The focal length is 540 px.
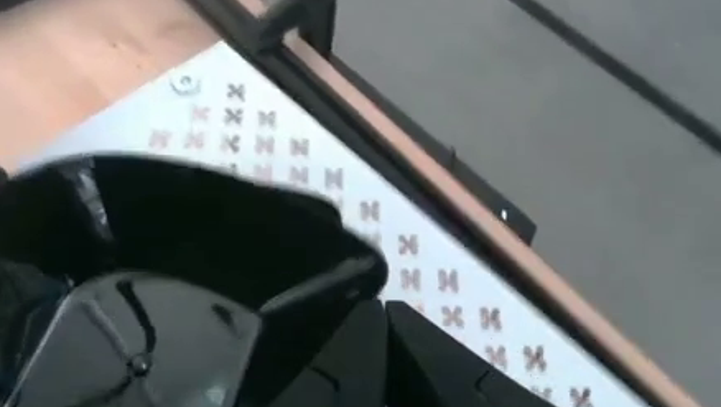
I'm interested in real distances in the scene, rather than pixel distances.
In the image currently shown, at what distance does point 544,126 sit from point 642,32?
58.4 cm

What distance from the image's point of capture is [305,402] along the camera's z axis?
0.064 metres

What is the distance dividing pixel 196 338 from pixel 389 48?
1.569 meters

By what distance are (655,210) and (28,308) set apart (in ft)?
5.085

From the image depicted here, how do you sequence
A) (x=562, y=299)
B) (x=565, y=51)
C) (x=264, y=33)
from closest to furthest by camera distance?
(x=562, y=299) < (x=264, y=33) < (x=565, y=51)

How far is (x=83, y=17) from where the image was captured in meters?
0.379

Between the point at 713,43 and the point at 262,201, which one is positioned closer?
the point at 262,201

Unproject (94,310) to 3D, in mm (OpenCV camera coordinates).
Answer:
(-63, 25, 122)

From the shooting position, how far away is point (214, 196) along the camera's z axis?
127mm

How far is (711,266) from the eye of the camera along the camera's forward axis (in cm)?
135.1

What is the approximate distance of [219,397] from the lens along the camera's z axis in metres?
0.116

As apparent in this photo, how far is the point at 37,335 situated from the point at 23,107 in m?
0.275

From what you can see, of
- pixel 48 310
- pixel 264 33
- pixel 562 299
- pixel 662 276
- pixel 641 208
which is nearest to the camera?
pixel 48 310

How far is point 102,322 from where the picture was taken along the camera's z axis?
12.1 cm

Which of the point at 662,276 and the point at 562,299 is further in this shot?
the point at 662,276

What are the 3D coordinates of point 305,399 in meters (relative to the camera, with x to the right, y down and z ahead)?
(-0.007, 0.024, 0.065)

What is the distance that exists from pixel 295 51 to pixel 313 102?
0.159ft

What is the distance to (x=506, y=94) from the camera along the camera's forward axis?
1.569 meters

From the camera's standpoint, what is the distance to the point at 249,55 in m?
0.364

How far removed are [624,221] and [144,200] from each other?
145.4 cm

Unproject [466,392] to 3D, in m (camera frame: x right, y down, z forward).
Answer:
(0.013, 0.024, 0.067)

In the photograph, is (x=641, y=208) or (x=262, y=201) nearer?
(x=262, y=201)

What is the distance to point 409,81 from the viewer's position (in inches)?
61.03
